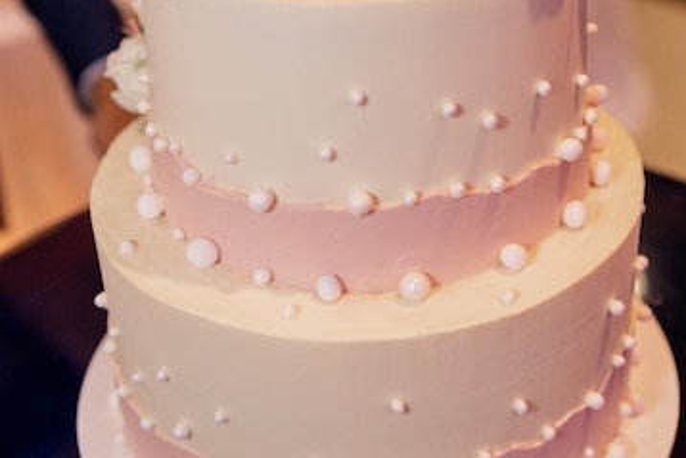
From where the picture was taken, the three-tiered wedding cake at (x=376, y=98) is about 81.3 centimeters away.
The distance between the lens and the bottom tier of cake at (x=372, y=389) is 82.7 centimeters.
From the viewpoint of this photo, the middle tier of cake at (x=366, y=112) is 81.4 centimeters away.
